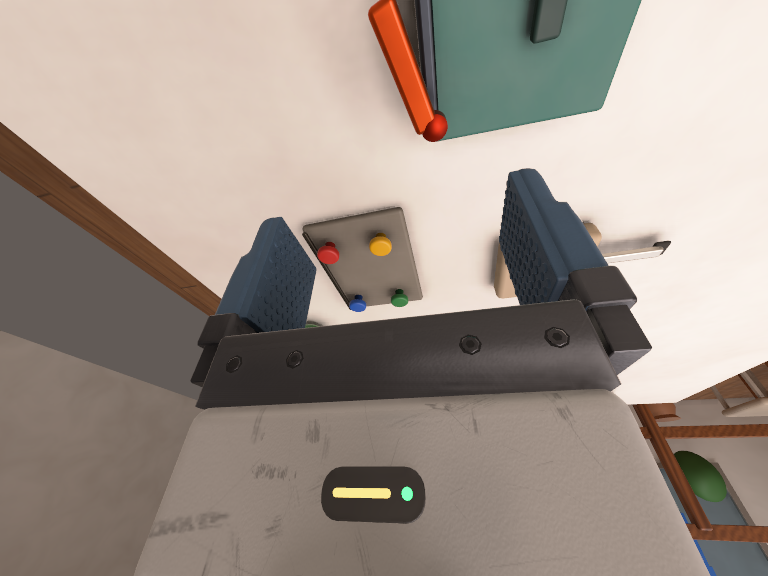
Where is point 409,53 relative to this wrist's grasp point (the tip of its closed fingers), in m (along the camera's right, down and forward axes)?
(0.011, -0.121, 0.046)

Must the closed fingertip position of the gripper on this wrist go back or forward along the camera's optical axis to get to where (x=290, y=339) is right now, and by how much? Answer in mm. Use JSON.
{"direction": "back", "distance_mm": 55}

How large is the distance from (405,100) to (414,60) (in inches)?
0.90

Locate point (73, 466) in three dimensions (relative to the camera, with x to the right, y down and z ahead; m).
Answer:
(-3.097, 1.781, 2.743)

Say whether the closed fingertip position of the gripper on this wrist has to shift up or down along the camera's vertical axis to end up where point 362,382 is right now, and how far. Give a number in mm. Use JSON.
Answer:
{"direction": "down", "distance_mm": 49}

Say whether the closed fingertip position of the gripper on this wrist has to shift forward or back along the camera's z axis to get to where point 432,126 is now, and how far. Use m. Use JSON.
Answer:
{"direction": "forward", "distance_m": 0.079}

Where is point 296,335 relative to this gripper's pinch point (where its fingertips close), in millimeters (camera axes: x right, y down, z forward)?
(-29, 40, -54)

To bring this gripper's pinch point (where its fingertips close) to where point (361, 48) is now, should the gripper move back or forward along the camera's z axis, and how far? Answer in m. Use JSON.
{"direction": "forward", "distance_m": 0.116}

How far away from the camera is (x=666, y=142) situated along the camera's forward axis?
0.997ft

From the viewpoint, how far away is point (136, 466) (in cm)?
327.0

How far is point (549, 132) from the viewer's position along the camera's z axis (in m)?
0.297

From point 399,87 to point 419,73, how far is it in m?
0.015

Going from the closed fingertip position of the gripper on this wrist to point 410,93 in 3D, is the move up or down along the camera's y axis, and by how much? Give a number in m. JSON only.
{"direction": "up", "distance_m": 0.108}

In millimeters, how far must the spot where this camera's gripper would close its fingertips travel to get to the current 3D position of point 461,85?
172

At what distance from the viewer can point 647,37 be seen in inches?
9.26

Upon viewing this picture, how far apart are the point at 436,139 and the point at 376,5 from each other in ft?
0.285

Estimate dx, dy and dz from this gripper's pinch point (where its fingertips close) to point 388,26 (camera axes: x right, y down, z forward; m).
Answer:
(-0.002, -0.129, 0.036)

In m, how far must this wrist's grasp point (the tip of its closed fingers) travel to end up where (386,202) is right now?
0.259

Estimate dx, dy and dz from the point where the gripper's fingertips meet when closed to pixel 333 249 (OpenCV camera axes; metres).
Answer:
(-0.078, -0.028, 0.270)

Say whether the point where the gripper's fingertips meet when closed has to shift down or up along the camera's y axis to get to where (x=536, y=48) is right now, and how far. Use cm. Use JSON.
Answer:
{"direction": "up", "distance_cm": 14.6}
